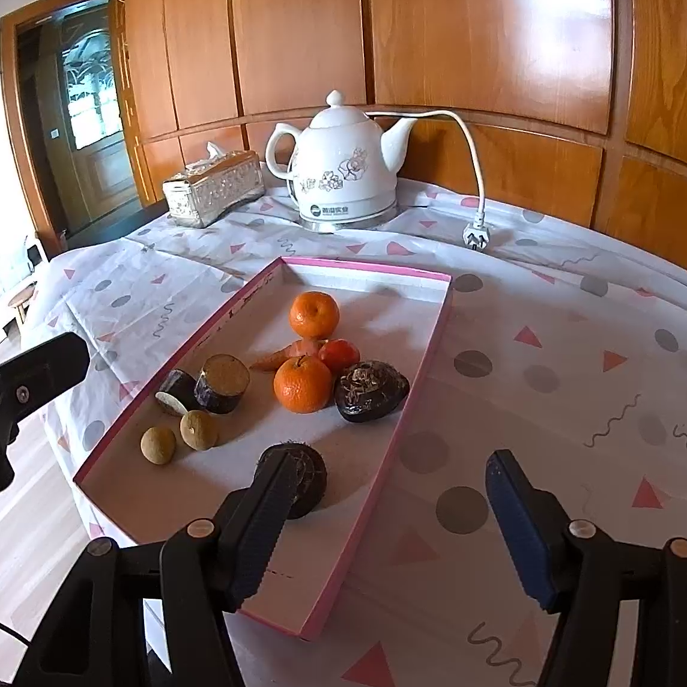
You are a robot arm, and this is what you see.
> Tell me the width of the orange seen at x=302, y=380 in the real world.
About 1.5in
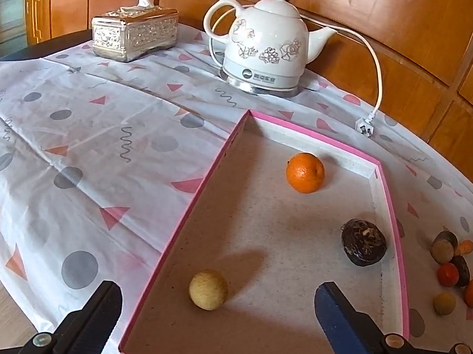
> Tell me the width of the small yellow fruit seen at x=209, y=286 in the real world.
About 1.0in
